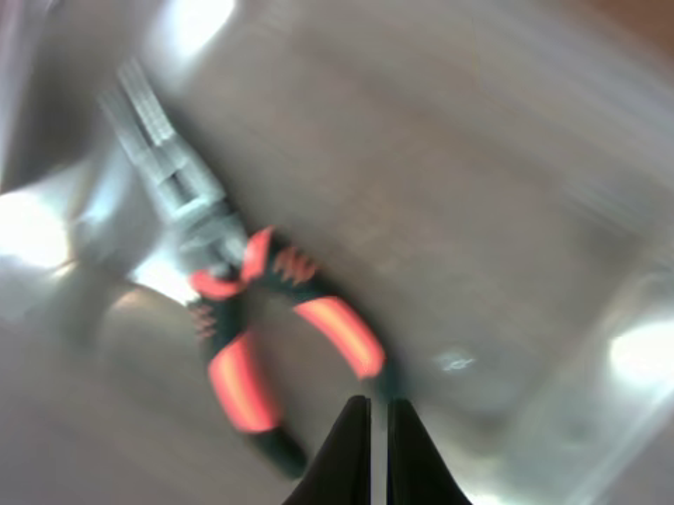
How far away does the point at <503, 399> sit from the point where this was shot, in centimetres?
19
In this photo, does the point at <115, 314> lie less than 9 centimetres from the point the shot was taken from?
no
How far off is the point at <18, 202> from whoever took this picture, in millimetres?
191
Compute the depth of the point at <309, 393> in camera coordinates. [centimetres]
20
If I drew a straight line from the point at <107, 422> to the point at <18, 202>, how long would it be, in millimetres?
102
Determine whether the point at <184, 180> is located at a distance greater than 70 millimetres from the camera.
yes
